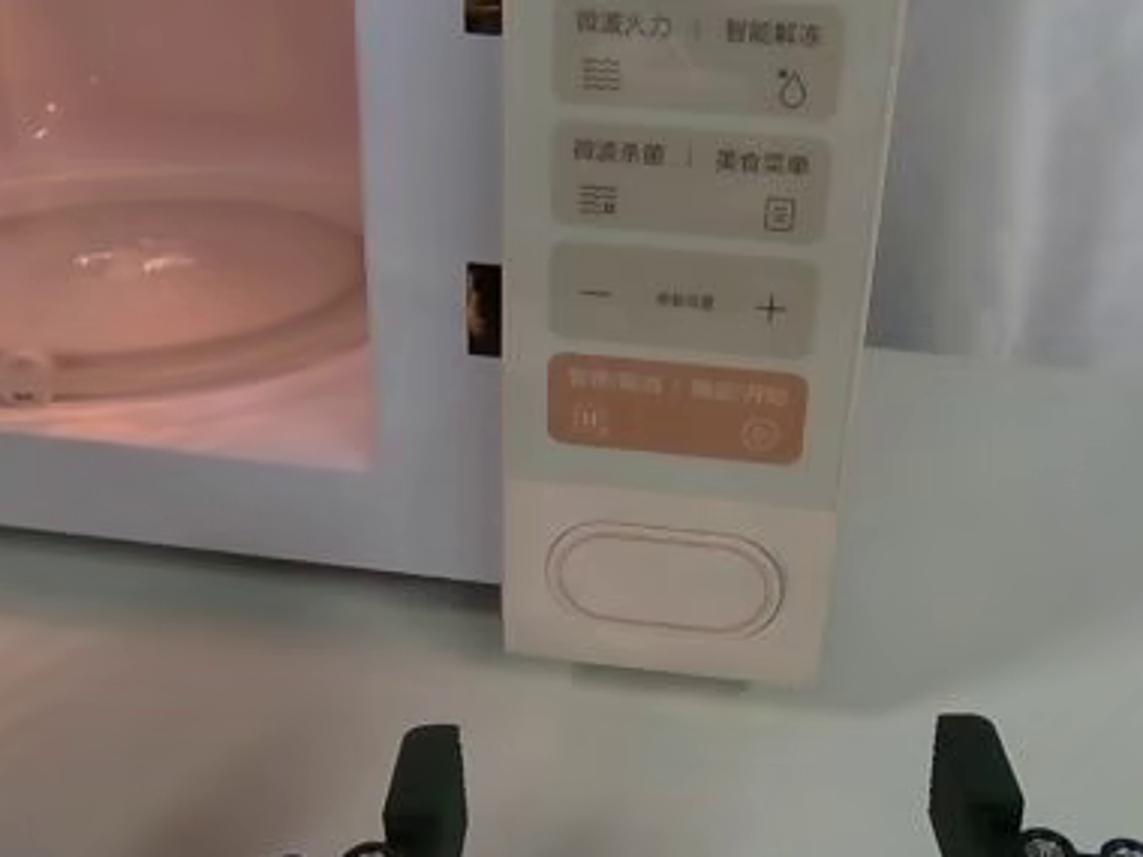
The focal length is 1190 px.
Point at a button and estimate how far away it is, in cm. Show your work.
Position in the image: (660, 578)
Edges: (548, 567), (781, 590)
Apparent size = √((781 - 548)² + (590 - 567)²) = 234 px
Actual size ≈ 5.7 cm
Distance = focal length × actual size / apparent size = 1190 × 5.7 / 234 = 29.0 cm
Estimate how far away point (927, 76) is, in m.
0.573
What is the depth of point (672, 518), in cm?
28.2
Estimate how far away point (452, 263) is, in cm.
26.7
